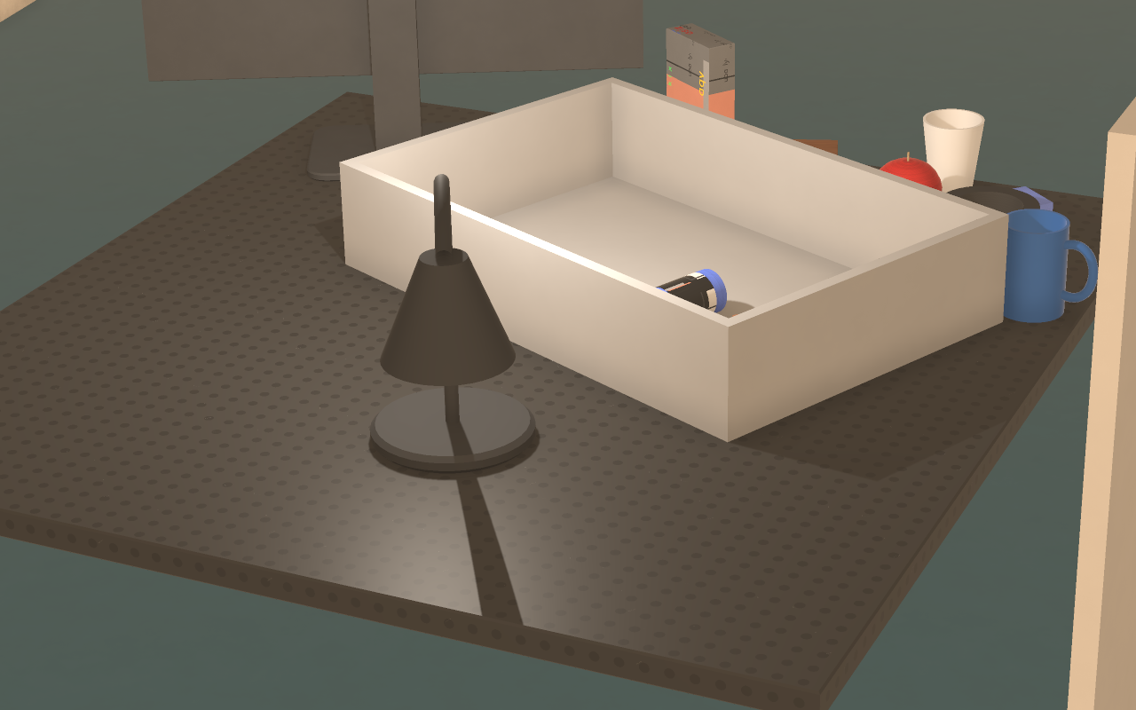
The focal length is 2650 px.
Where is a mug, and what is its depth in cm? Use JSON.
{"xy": [1041, 266], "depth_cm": 272.4}
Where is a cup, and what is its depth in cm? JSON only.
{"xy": [953, 145], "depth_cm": 304.4}
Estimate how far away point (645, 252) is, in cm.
293.3
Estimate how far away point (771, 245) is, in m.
2.944
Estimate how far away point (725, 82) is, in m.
3.063
